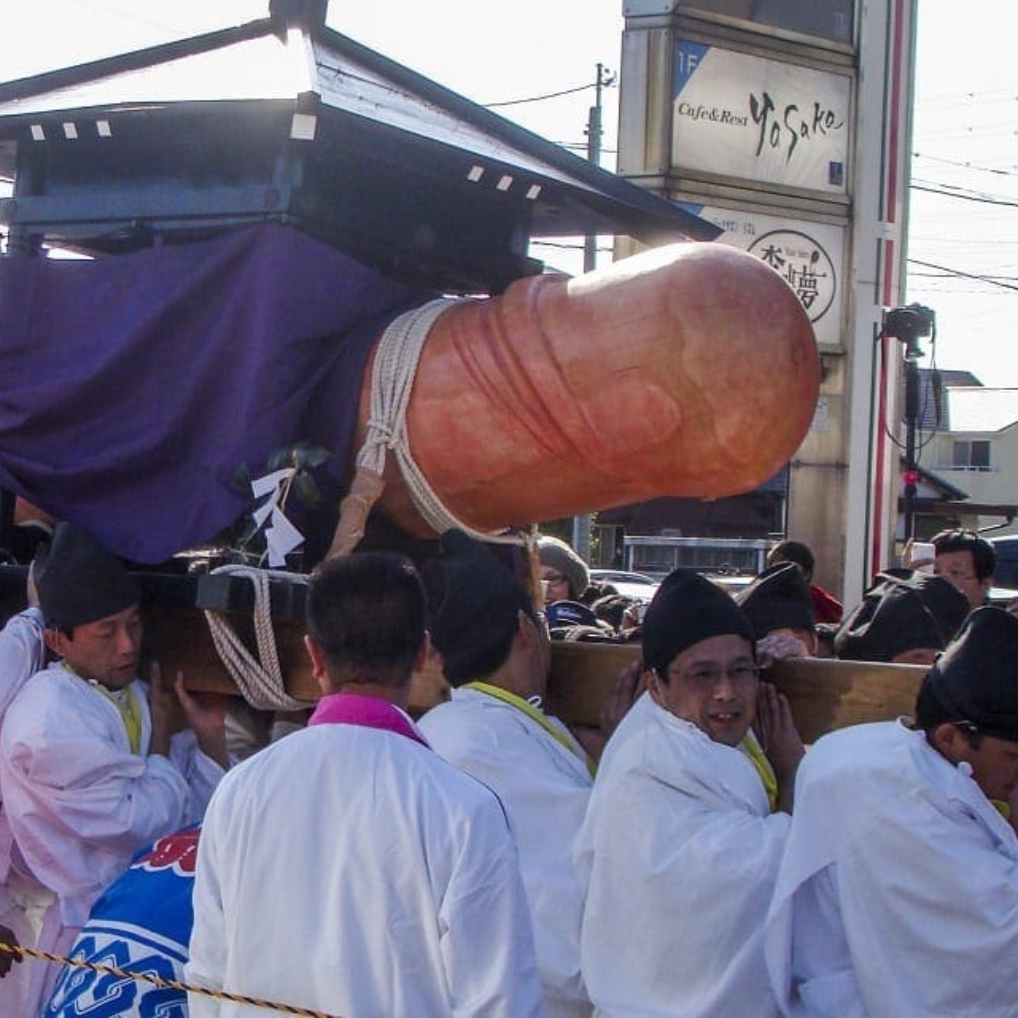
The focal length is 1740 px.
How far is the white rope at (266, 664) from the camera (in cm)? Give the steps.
Endpoints: (238, 564), (265, 711)
Physical size ≈ 36.5 cm
Size in pixels = √((265 − 238)² + (711 − 564)²) = 149 px
Depth = focal length × physical size ÷ size in pixels = 1740 × 36.5 ÷ 149 = 426.2 cm
